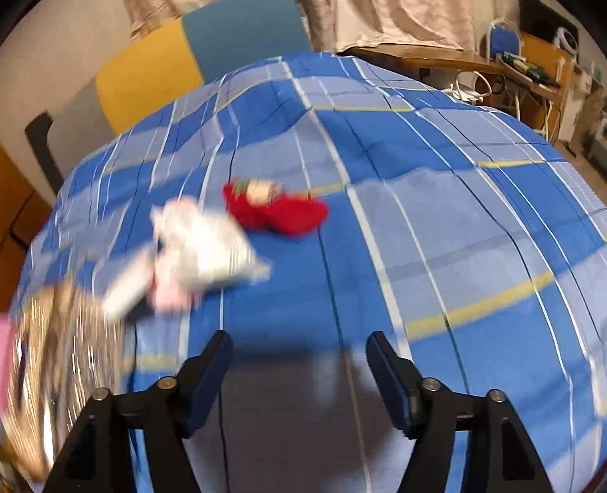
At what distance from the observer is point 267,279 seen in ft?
0.664

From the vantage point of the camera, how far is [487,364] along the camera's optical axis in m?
0.120

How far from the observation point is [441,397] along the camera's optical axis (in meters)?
0.060

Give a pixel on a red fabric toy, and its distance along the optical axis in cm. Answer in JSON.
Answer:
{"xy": [278, 214], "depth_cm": 20.8}

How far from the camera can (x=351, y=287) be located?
18.2 centimetres

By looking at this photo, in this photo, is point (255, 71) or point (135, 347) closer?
point (135, 347)

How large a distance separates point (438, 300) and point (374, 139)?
0.656 ft

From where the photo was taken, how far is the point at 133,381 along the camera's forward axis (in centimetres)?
16.1

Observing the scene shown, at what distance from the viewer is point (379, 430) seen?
11.5cm

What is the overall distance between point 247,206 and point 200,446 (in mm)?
201

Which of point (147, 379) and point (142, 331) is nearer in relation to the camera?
point (147, 379)

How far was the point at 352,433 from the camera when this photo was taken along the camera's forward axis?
11.8cm

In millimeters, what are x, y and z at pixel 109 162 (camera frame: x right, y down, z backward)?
(-495, -231, -465)

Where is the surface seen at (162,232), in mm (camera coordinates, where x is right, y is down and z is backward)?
(-117, -14, -182)

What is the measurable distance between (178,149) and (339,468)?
0.590 meters

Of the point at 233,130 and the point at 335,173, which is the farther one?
the point at 233,130

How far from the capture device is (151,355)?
0.574ft

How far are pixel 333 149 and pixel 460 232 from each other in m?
0.179
